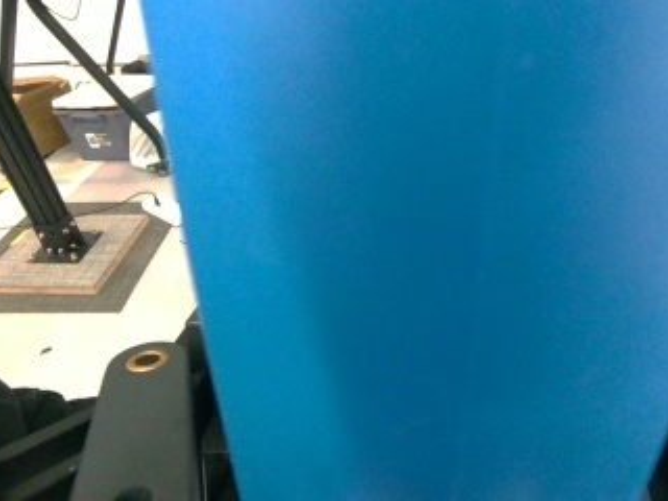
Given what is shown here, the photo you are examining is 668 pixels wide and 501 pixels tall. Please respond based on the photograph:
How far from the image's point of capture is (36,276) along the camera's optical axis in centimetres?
150.3

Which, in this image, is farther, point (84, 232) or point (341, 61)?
point (84, 232)

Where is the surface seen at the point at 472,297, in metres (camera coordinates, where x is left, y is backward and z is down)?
(-0.015, -0.049, 0.005)

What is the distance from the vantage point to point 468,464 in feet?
0.20

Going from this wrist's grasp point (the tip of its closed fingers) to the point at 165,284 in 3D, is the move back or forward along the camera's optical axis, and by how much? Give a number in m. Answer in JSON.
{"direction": "forward", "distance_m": 1.323}

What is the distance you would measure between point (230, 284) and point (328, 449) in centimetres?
2.7

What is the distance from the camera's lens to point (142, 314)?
4.391ft

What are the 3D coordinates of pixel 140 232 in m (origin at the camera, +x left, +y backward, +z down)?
(0.699, -1.676, -0.065)

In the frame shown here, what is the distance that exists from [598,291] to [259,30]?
4.4 cm

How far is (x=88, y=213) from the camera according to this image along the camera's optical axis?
1.80 meters

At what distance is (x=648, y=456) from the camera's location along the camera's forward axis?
0.06 meters

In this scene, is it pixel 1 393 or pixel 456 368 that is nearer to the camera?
pixel 456 368

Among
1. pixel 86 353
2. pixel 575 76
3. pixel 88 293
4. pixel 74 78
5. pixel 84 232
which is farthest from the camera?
pixel 74 78

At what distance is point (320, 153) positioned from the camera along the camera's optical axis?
4.4 centimetres

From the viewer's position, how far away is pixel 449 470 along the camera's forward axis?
6.2 centimetres

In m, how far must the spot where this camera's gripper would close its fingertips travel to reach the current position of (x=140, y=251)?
1.61

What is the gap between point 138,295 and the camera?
1.41 metres

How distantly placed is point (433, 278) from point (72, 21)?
3.12m

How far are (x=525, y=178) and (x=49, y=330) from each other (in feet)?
4.98

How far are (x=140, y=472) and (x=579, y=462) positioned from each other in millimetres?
60

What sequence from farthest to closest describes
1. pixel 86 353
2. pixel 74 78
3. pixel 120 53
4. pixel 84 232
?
pixel 120 53 → pixel 74 78 → pixel 84 232 → pixel 86 353

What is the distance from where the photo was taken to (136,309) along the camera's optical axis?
1356 mm

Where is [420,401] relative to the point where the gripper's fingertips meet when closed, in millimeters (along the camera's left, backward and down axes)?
(3, 56, 13)

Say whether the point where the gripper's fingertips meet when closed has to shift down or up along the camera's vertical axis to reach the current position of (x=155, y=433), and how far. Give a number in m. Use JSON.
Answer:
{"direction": "down", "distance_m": 0.021}

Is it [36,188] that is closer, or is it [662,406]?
[662,406]

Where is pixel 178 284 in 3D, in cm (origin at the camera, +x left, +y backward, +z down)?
(48.1, -143.1, 10.7)
